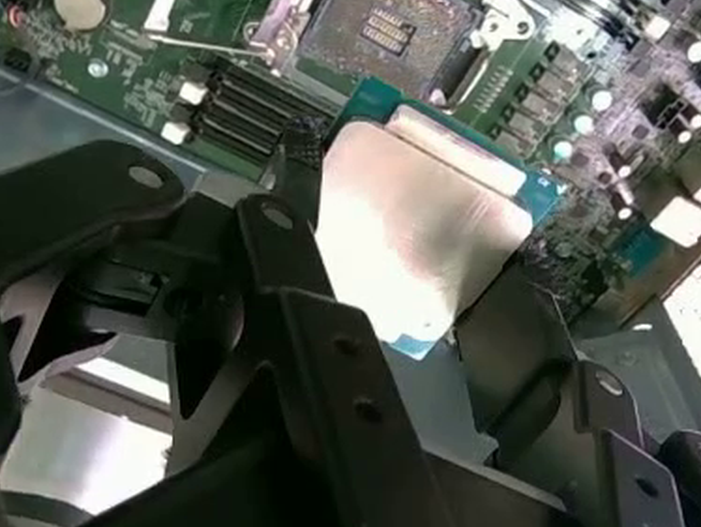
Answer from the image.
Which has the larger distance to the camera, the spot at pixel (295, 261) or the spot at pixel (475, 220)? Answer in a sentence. The spot at pixel (475, 220) lies farther out.
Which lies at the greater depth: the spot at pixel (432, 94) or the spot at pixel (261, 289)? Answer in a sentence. The spot at pixel (432, 94) is the more distant one.
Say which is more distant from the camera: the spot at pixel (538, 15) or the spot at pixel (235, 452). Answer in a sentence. That's the spot at pixel (538, 15).
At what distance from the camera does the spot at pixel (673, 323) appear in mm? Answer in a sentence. The depth is 321 millimetres.
